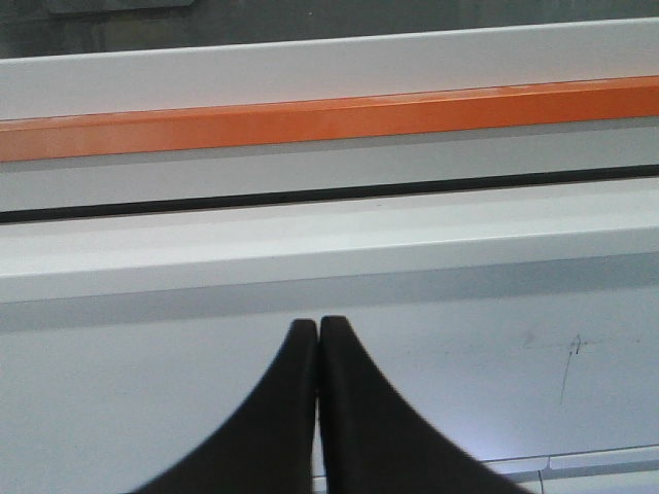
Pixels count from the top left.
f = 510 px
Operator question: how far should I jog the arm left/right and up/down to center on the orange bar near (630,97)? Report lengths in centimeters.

20.0 cm to the right and 2.8 cm up.

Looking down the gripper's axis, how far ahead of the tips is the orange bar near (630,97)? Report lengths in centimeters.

22.4 cm from the fingertips.

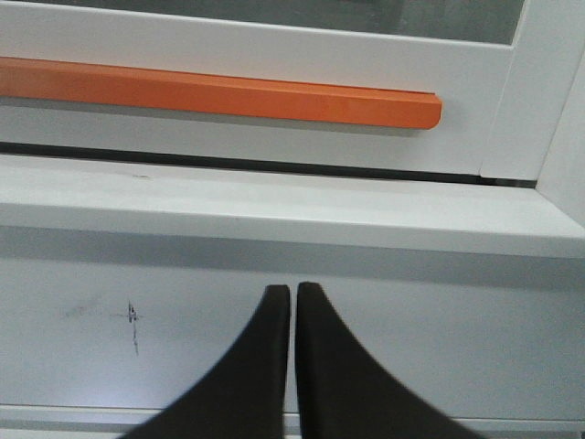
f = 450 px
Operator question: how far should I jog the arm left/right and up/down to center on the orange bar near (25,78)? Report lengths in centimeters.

17.8 cm to the left and 4.1 cm up.

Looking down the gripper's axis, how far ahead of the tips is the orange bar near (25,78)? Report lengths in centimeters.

21.5 cm from the fingertips.

